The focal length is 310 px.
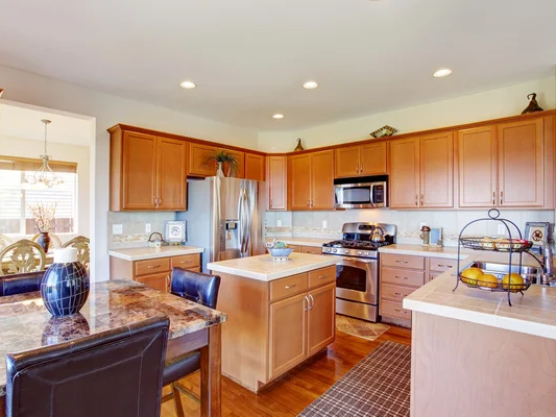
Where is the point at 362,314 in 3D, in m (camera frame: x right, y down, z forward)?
(1.04, 1.31, 3.91)

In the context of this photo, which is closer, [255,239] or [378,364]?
[378,364]

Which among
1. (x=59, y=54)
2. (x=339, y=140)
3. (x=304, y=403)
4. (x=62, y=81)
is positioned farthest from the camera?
(x=339, y=140)

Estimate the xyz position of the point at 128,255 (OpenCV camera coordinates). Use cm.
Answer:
(-153, 49, 313)

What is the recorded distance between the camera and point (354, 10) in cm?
212

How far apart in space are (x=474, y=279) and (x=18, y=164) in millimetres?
7105

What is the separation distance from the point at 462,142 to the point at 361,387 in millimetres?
2787

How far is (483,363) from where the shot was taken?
1354 millimetres

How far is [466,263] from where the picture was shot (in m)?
2.27

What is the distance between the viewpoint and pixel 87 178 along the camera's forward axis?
21.0ft

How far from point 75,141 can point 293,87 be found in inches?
190

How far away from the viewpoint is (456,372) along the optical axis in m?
1.41

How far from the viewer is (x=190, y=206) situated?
3993 millimetres

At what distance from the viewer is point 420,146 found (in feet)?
12.6

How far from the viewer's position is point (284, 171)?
16.6 feet

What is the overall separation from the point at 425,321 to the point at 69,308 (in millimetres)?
1602

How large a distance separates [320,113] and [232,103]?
49.4 inches

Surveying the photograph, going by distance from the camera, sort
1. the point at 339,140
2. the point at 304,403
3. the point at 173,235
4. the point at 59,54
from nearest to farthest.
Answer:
the point at 304,403 < the point at 59,54 < the point at 173,235 < the point at 339,140

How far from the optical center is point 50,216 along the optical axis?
582 centimetres

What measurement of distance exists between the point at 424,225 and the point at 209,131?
327 cm

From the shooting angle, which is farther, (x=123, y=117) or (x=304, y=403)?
(x=123, y=117)

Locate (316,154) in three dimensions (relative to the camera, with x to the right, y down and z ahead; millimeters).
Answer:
(579, -816, 4752)

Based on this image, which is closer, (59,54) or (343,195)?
(59,54)
